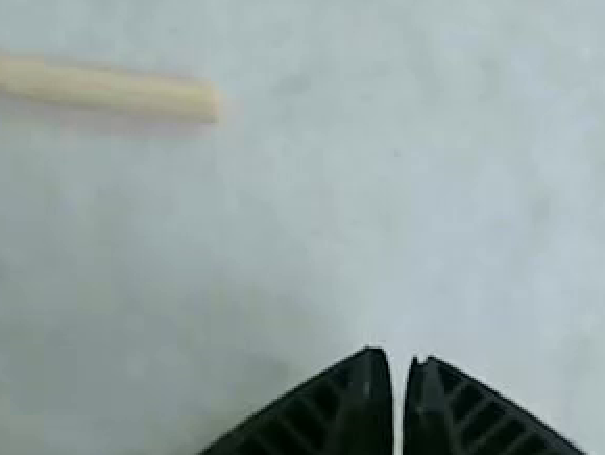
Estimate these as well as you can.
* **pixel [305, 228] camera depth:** 0.18 m
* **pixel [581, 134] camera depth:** 0.20 m
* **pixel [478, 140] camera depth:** 0.19 m
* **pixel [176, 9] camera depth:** 0.18 m
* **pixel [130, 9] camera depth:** 0.17 m
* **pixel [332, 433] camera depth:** 0.12 m
